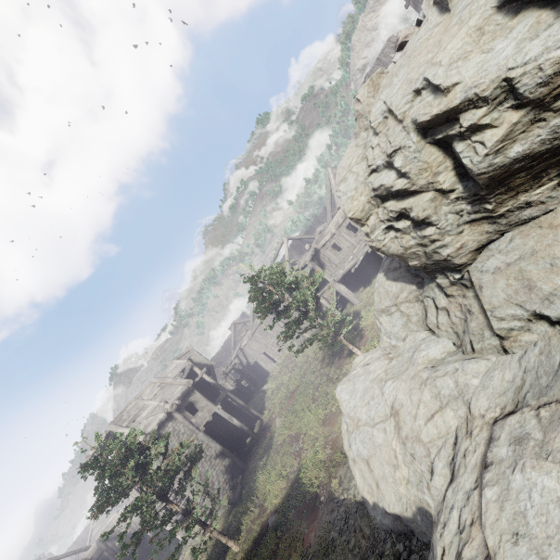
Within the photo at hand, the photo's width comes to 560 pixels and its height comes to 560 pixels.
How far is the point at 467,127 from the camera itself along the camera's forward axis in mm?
4575

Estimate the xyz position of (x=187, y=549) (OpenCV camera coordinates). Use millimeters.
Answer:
(-6843, 20142, 22423)

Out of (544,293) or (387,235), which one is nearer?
(544,293)

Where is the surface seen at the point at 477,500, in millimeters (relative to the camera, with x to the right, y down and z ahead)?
(2957, 3294, 4377)

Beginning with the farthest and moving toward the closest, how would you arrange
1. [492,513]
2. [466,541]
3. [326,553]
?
1. [326,553]
2. [466,541]
3. [492,513]

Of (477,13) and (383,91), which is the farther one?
(383,91)

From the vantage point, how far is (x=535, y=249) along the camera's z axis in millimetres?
5006

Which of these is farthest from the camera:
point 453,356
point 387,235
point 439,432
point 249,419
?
point 249,419

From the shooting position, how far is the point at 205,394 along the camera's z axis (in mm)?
29156

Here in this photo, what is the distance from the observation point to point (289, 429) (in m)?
18.6

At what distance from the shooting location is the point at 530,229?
204 inches

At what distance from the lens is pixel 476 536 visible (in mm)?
3994

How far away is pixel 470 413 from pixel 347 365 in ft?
37.9

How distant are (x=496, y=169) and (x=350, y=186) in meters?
3.69

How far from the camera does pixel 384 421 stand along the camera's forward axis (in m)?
7.93

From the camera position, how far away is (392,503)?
282 inches

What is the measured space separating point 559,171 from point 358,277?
68.5 feet

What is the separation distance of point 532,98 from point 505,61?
0.62 m

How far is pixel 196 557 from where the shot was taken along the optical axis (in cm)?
1338

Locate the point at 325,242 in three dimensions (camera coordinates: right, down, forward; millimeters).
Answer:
(3950, -3184, 25058)

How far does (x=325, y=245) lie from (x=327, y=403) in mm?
13467

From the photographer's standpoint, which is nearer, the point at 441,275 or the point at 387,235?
the point at 441,275

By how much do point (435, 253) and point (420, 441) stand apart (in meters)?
4.13
